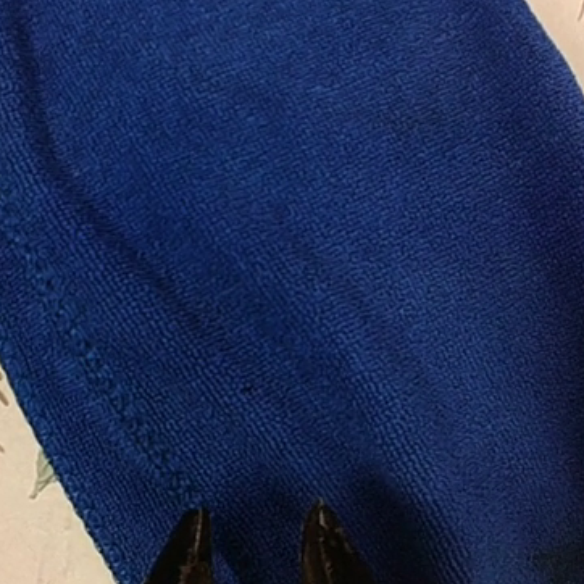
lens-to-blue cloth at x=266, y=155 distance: 114 mm.
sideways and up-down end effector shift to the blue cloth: Right: 2 mm / up: 56 mm.
